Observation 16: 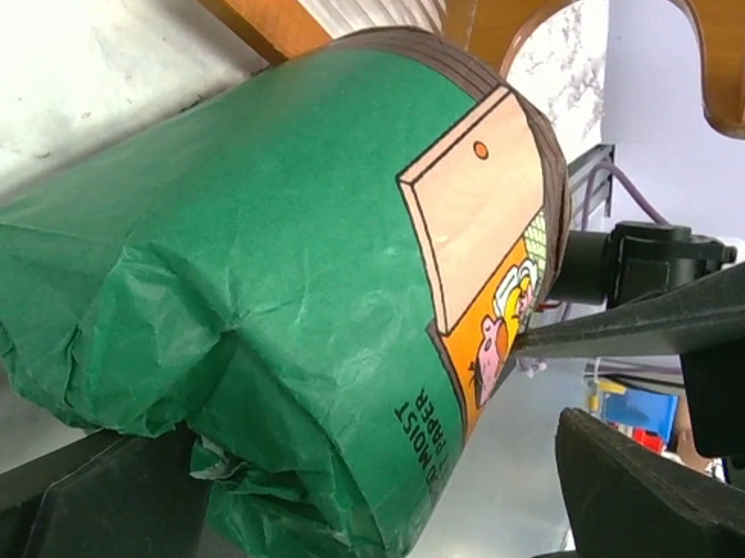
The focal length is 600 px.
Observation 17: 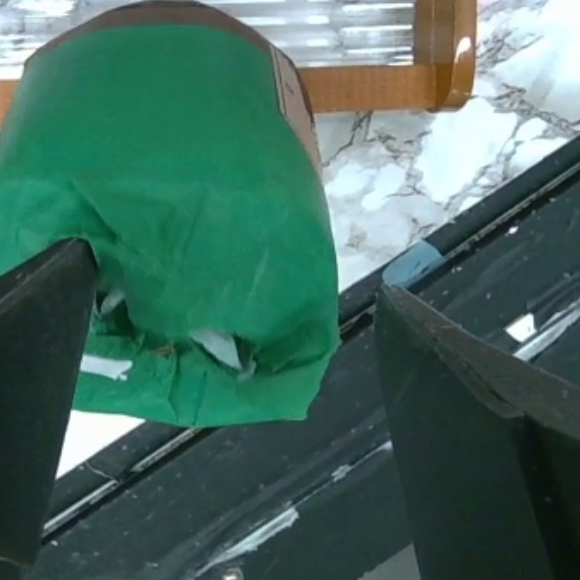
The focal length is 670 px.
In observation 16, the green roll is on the left.
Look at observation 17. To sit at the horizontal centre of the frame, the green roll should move right.
